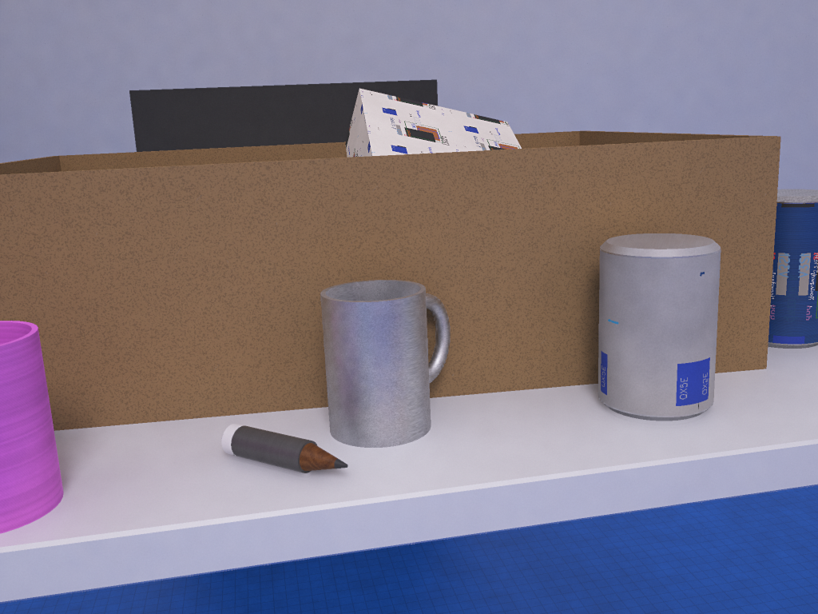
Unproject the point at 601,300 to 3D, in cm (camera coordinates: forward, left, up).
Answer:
(52.2, -12.5, 0.4)

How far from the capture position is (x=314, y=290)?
53.9 cm

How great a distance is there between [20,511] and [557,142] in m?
0.711

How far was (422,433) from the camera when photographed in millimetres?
499

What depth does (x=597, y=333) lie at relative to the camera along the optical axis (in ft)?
1.881

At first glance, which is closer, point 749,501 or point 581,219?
point 581,219

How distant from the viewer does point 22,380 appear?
401 mm

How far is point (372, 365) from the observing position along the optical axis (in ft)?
1.554

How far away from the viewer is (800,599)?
1734 mm

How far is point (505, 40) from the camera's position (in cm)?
289.9

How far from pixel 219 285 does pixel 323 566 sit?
1.556 m

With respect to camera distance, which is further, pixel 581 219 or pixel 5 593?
pixel 581 219

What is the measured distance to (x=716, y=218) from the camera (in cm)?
56.6

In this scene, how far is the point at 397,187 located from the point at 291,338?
12.5 centimetres

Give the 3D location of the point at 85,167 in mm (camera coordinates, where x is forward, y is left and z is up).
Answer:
(873, 353, 152)

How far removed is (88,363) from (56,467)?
11.3 centimetres

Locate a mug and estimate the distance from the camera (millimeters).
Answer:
(381, 360), 473 millimeters

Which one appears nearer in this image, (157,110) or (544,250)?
(544,250)
